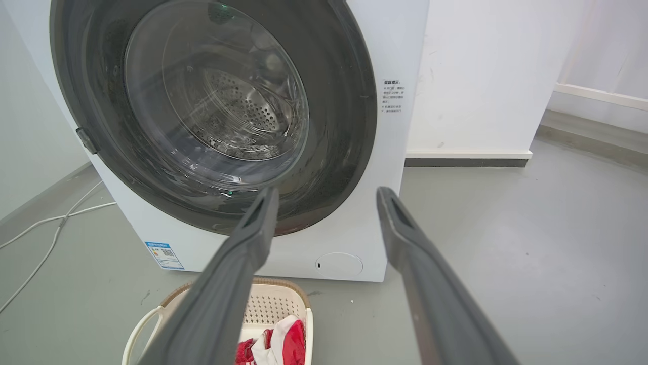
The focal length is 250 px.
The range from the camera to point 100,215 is 98.0 centimetres.
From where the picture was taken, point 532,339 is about 52.2 centimetres away.
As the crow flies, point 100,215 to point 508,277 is 142.9 centimetres.
